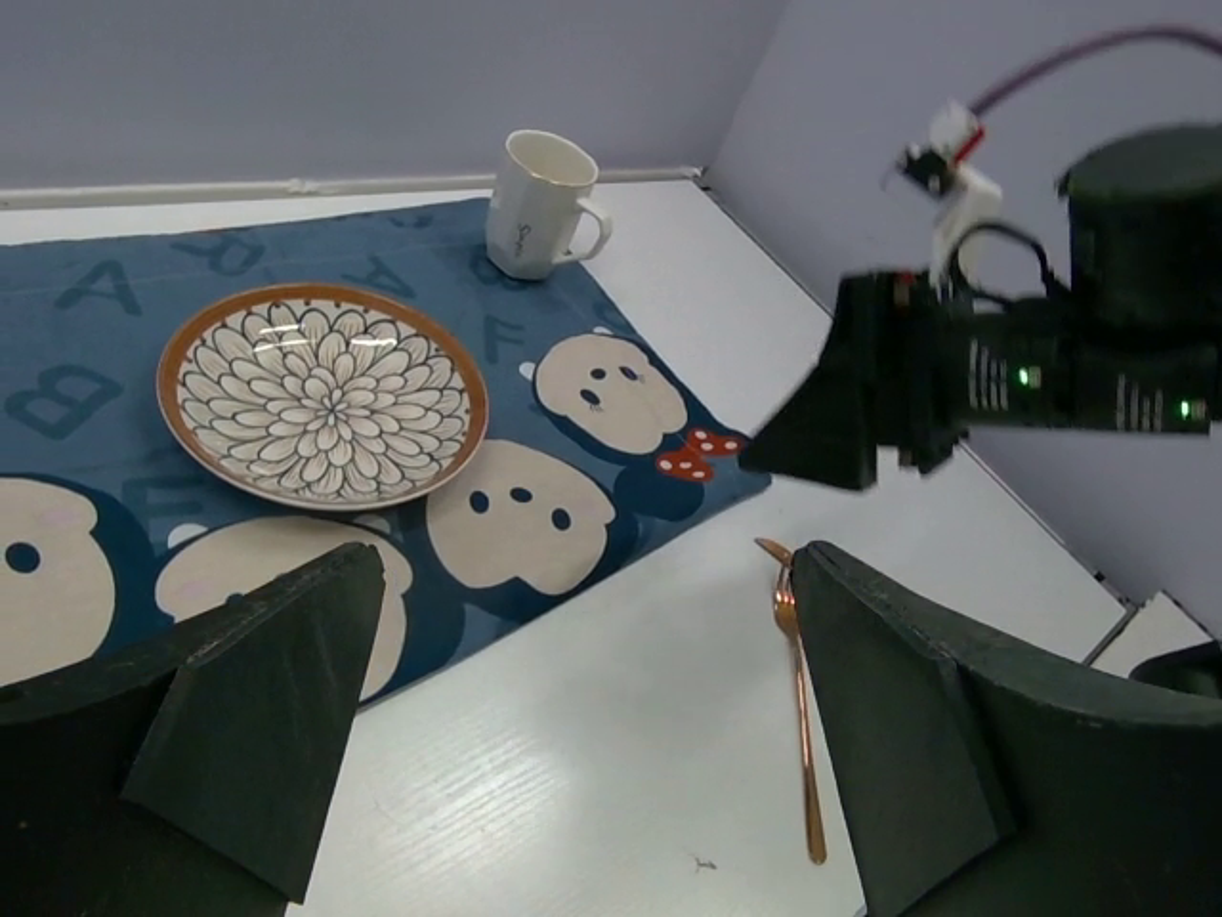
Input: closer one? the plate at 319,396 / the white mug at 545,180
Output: plate
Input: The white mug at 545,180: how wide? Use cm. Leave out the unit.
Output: 10.6
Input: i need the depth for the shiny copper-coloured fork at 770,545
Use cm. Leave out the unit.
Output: 58.9
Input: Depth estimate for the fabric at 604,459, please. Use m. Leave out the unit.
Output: 0.582
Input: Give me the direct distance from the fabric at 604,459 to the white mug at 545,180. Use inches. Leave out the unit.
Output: 9.2
